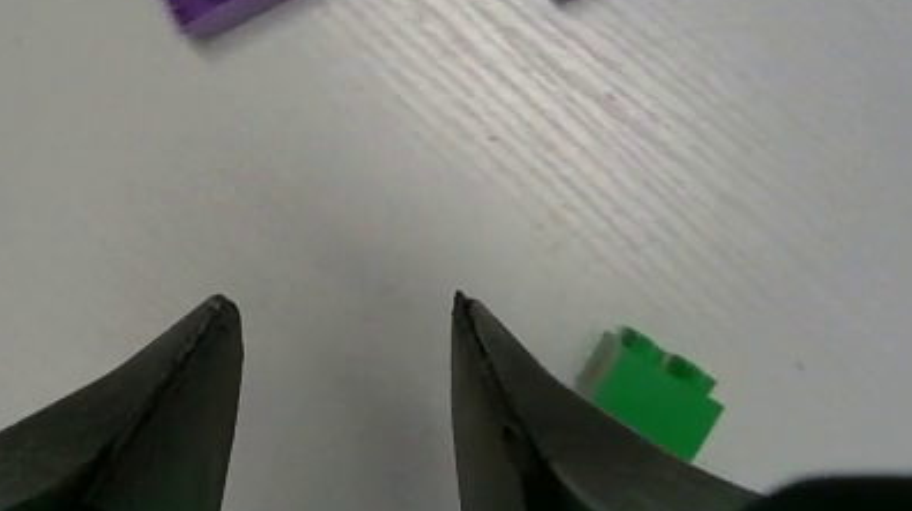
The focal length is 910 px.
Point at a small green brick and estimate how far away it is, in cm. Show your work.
Location: (652, 394)
Opposite edges: (593, 353), (712, 428)
Span in the image = √((712 − 593)² + (428 − 353)²) = 141 px
Actual span ≈ 3.8 cm
Distance = focal length × actual span ÷ span in the image = 910 × 3.8 ÷ 141 = 24.5 cm
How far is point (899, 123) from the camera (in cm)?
26.5
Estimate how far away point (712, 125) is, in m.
0.27
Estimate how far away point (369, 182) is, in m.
0.28
